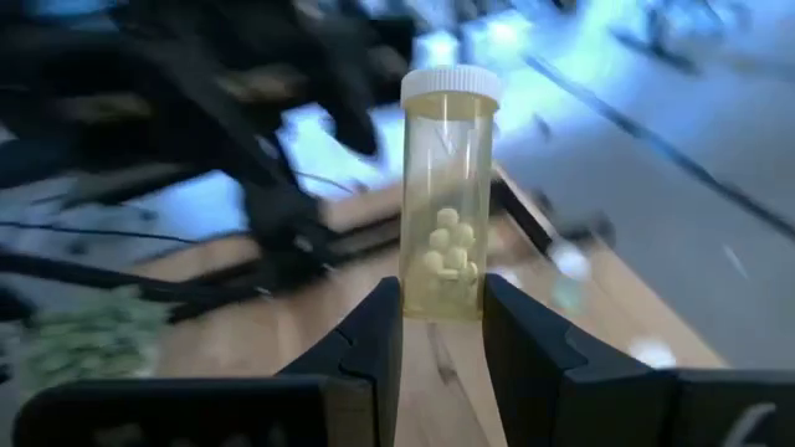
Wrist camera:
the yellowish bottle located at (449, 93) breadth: 2.2 cm
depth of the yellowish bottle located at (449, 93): 9.9 cm
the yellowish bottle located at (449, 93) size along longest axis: 6.2 cm
